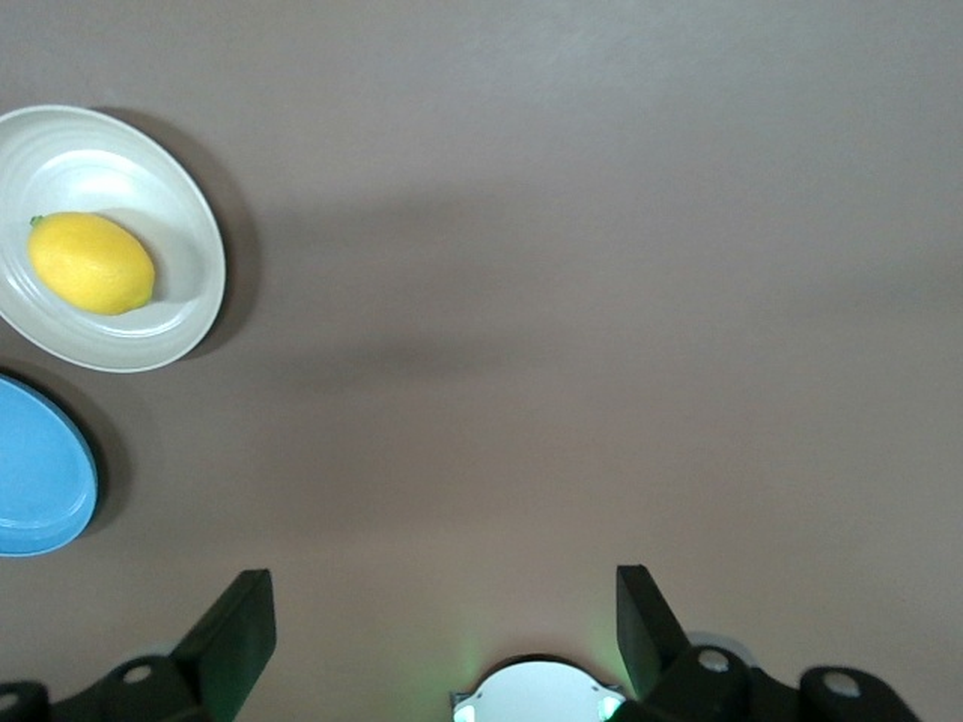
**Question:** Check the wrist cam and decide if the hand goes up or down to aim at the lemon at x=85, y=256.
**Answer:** up

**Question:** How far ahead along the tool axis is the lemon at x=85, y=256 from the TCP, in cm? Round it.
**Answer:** 25

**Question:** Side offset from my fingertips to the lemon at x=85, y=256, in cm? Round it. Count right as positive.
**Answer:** -26

